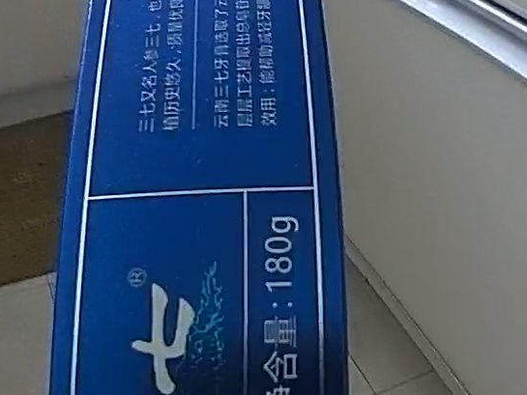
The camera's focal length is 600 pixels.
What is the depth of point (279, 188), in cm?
8.3
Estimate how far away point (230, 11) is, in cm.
9.5
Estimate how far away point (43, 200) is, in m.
0.849
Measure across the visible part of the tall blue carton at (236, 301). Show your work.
Actual size ≈ 4.1 cm
Opposite edges: (56, 297), (345, 305)
Size in pixels = sqrt((345 - 56)^2 + (305 - 297)^2) = 289 px
